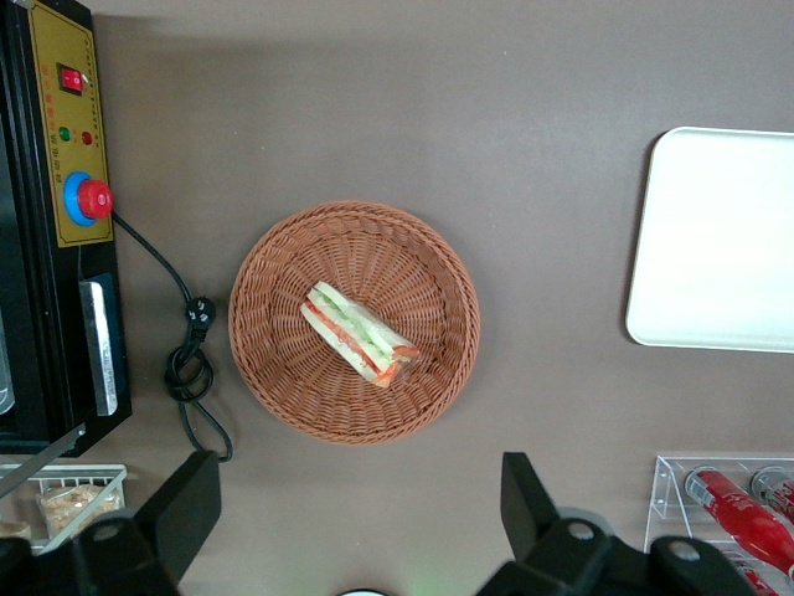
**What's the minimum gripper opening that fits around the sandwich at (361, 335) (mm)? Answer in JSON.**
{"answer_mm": 56}

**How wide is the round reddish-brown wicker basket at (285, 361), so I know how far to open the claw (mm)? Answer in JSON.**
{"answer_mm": 290}

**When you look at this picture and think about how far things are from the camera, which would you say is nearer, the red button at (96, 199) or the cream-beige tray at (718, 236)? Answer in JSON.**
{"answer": "red button"}

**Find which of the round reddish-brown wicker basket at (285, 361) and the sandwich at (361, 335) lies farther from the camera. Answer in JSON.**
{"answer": "round reddish-brown wicker basket"}

